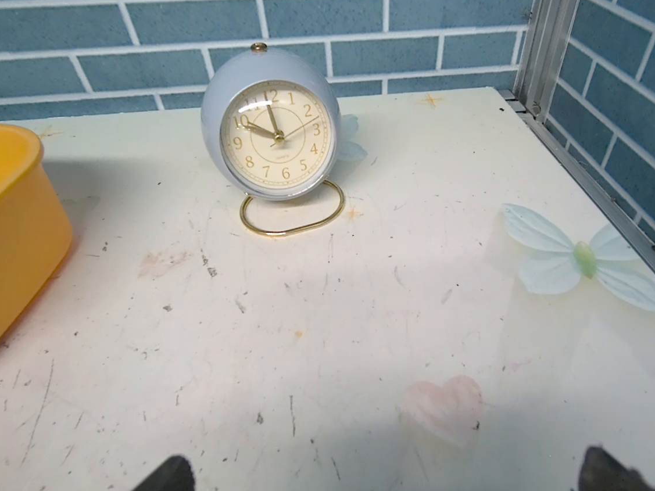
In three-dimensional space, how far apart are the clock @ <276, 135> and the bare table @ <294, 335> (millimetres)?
114
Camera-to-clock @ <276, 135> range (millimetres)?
248
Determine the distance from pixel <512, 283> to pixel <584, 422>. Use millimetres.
84
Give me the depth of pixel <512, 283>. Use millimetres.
238
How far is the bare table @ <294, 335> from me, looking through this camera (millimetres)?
225
